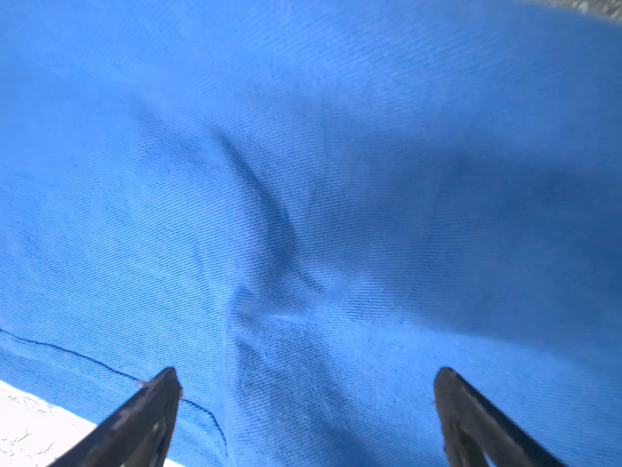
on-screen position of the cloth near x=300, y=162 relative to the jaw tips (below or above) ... above
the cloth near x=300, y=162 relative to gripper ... left: 0 centimetres; up: 6 centimetres; forward: 6 centimetres
